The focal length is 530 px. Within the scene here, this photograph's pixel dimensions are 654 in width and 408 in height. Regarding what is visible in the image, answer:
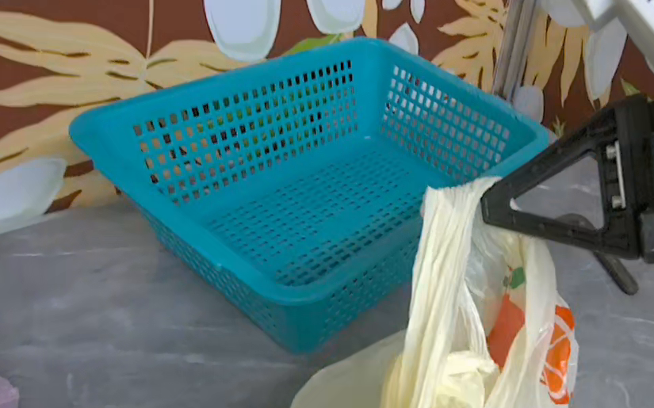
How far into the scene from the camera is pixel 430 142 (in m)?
0.64

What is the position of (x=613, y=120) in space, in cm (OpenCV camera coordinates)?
(12.4, -3.6, 21.7)

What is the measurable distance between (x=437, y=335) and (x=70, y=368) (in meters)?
0.34

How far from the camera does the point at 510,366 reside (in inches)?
7.84

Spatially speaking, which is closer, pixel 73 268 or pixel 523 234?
pixel 523 234

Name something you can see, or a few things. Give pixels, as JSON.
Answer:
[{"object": "knot", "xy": [441, 394]}]

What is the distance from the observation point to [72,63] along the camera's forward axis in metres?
0.56

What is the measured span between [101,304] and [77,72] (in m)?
0.20

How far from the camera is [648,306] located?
1.595ft

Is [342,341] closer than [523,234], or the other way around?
[523,234]

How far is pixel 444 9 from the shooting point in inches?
29.57

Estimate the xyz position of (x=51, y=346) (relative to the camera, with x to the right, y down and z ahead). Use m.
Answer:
(-0.195, 0.104, 0.454)

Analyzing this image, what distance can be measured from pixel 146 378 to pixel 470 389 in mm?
318

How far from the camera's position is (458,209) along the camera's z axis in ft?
0.78

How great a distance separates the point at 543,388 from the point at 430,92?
46.4 centimetres

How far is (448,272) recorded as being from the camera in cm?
20.7

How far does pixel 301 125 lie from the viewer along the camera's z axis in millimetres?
631

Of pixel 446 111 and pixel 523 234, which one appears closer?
pixel 523 234
